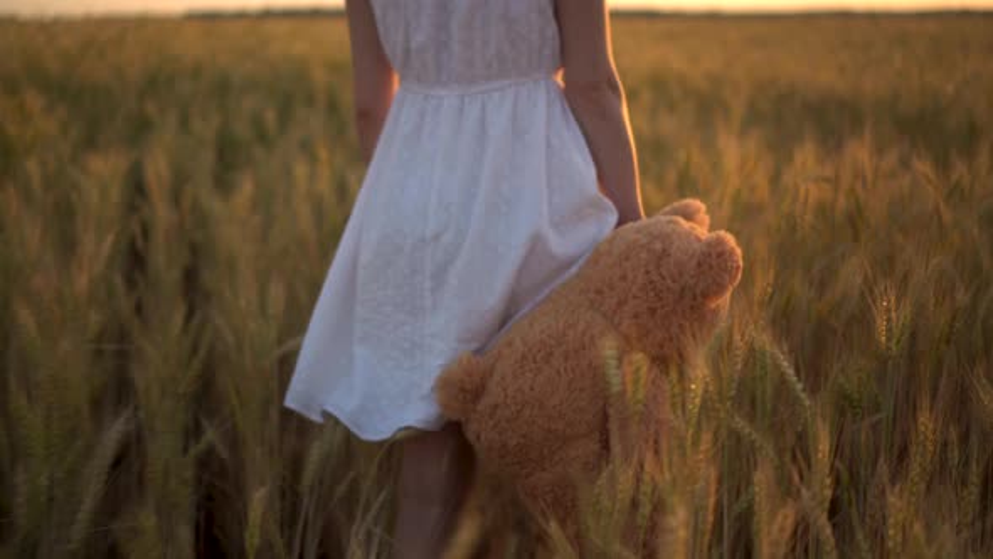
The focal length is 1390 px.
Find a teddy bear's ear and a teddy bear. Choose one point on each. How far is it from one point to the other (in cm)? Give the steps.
Teddy bear's ear: at (717, 266), depth ≈ 169.2 cm
Teddy bear: at (566, 347), depth ≈ 176.2 cm
Gap in the image plane ≈ 20.8 cm
Depth gap = 176.2 - 169.2 = 7.0 cm
Total distance = √(gap in the image plane² + depth gap²) = √(20.8² + 7.0²) = 21.9 cm
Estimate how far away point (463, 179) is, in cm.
187.9
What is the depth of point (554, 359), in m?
1.763
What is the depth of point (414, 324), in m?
1.914
